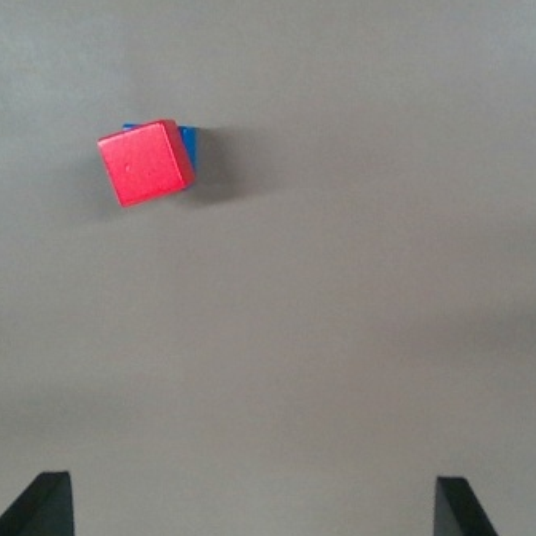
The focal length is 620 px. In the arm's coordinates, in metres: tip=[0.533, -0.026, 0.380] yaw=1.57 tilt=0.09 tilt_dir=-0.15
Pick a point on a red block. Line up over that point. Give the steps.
Red block: at (145, 160)
Spot straight below the gripper: (289, 248)
Gap right in the image ≈ -0.096 m
Gap up in the image ≈ 0.079 m
Image right, in the arm's axes = (cos(yaw), sin(yaw)) = (cos(1.57), sin(1.57)) = (0.001, 1.000)
Image up, in the arm's axes = (-sin(yaw), cos(yaw)) = (-1.000, 0.001)
Move = gap right · image right + gap up · image up = -0.096 · (0.001, 1.000) + 0.079 · (-1.000, 0.001) = (-0.079, -0.096) m
Target = tip + move = (0.533, -0.026) + (-0.079, -0.096) = (0.454, -0.122) m
Distance to move = √((-0.079)² + (-0.096)²) = 0.124 m
Lined up before moving (within 0.02 m)? 0.124 ≥ 0.02, so no
